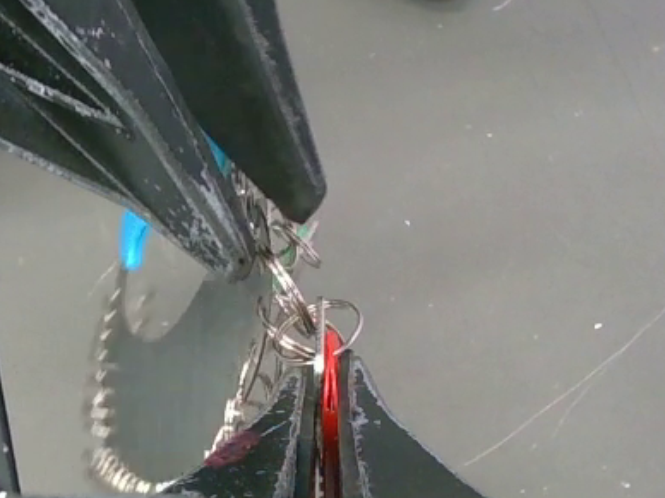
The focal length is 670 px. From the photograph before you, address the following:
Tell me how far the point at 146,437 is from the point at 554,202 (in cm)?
34.3

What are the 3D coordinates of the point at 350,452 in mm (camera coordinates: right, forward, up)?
(3, 92, -28)

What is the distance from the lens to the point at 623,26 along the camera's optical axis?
60.0 cm

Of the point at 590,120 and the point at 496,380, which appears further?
the point at 590,120

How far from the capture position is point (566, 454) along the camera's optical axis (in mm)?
451

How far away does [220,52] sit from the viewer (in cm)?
13.2

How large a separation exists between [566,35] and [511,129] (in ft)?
0.387

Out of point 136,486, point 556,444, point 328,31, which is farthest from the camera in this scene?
point 328,31

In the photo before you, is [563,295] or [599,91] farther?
[599,91]

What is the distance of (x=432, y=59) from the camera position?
548mm

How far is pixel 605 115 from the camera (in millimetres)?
561

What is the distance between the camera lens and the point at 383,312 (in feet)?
1.521

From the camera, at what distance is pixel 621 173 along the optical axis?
0.543 meters

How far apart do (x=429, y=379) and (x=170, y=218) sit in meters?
0.343

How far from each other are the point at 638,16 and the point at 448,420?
1.369ft

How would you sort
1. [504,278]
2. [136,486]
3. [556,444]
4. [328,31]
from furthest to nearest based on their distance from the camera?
[328,31], [504,278], [556,444], [136,486]

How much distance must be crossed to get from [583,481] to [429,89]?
31.4cm

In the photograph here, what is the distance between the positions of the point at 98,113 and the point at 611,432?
1.448ft

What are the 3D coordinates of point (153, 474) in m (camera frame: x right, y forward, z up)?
(-0.106, 0.395, -0.135)

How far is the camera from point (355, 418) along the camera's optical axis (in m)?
0.104

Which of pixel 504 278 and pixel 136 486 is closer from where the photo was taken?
pixel 136 486

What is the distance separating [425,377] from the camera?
1.484ft

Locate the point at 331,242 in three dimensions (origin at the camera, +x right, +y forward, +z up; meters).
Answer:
(0.000, 0.475, 0.004)
